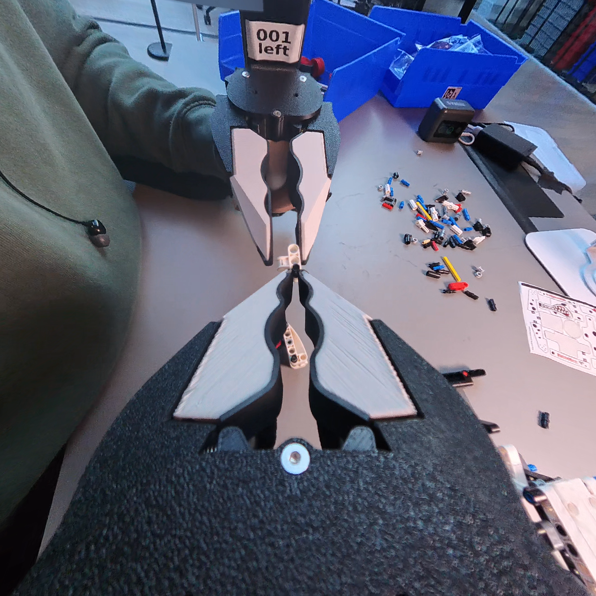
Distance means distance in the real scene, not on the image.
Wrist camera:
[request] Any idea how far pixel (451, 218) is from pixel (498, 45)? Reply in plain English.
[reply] About 54.1 cm, straight-line.
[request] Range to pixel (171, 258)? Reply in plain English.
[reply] The depth is 28.1 cm.
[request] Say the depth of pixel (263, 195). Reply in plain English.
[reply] Estimated at 16.8 cm.
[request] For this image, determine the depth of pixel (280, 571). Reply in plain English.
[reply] It's roughly 3.8 cm from the lens.
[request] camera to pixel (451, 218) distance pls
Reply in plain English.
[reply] I'd estimate 38.4 cm.
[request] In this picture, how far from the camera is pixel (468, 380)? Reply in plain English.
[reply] Roughly 24.6 cm.
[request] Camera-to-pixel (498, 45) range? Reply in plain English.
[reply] The camera is 57.3 cm from pixel (498, 45).
